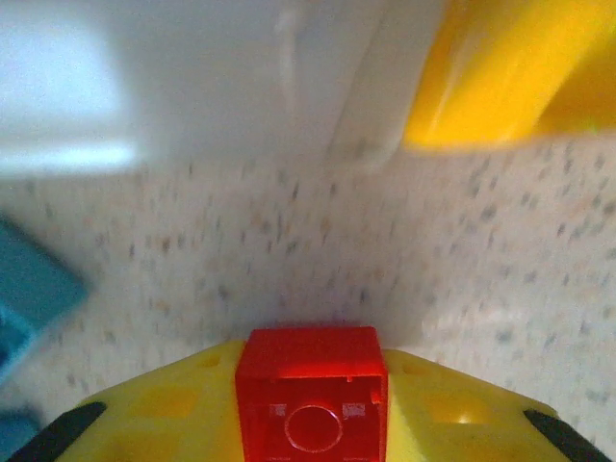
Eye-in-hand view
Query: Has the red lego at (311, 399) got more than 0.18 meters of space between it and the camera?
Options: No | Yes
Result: No
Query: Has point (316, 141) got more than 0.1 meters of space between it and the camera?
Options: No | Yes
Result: No
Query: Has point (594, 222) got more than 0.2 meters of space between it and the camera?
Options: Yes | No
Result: No
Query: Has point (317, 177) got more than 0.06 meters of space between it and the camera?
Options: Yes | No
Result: Yes
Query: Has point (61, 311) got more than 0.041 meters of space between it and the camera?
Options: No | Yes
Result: Yes
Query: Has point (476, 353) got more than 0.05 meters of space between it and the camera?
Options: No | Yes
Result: Yes
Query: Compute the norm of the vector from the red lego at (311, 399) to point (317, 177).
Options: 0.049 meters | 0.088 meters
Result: 0.049 meters
